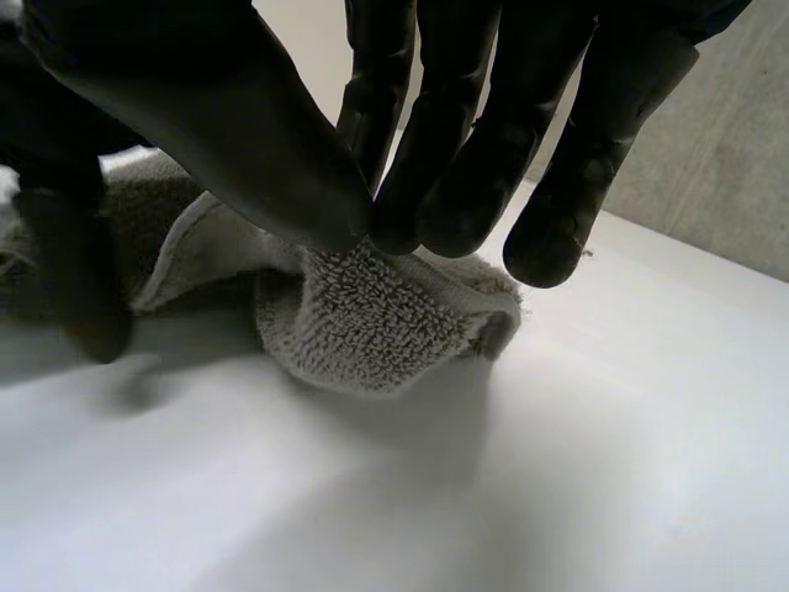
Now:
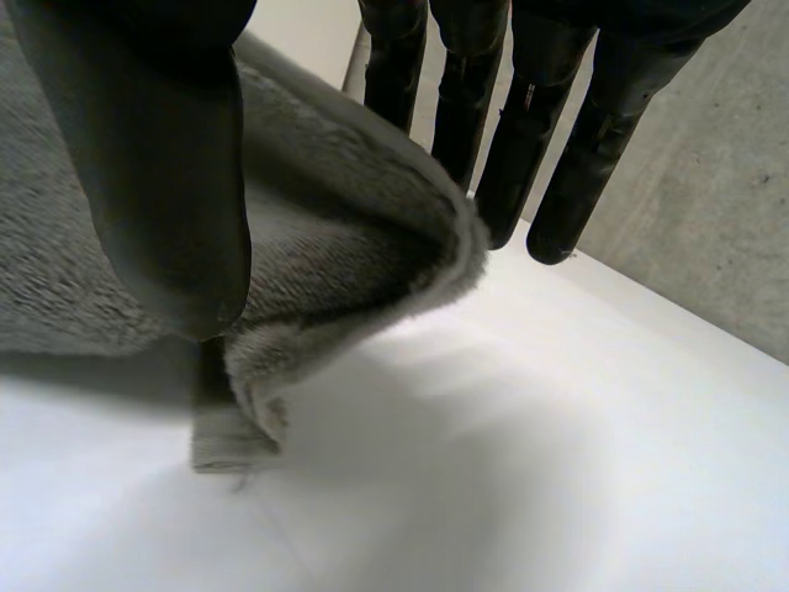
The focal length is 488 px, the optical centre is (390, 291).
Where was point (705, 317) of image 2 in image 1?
[774, 275]
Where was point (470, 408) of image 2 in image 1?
[606, 404]
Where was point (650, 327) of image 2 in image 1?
[725, 296]
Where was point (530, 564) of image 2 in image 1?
[688, 519]
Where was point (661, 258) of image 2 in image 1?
[723, 224]
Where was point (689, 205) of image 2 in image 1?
[747, 171]
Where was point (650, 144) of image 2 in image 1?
[701, 118]
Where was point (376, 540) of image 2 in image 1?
[579, 515]
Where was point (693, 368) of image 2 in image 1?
[773, 332]
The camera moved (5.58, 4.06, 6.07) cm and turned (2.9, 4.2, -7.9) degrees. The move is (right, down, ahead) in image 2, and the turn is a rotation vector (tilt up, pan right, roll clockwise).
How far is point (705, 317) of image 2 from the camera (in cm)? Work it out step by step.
In image 1: (774, 275)
Lens distortion: small
Corrected for the turn = (774, 275) rotated by (-2.9, -4.2, 7.9) degrees = (717, 348)
Shift in y = 348 - 317 = 31 px
Pixels from centre = 348 - 291 = 57 px
Depth = (focal length × move down - pixels from centre × move ahead) / shift = (488 × 4.06 - 57 × 6.07) / 31 = (1981.28 - 345.99) / 31 = 1635.29 / 31 = 52.8 cm
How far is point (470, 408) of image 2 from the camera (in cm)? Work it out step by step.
In image 1: (606, 404)
Lens distortion: small
Corrected for the turn = (606, 404) rotated by (-2.9, -4.2, 7.9) degrees = (549, 453)
Shift in x = 549 - 470 = 79 px
Pixels from centre = 549 - 390 = 159 px
Depth = (focal length × move right - pixels from centre × move ahead) / shift = (488 × 5.58 - 159 × 6.07) / 79 = (2723.04 - 965.13) / 79 = 1757.91 / 79 = 22.3 cm
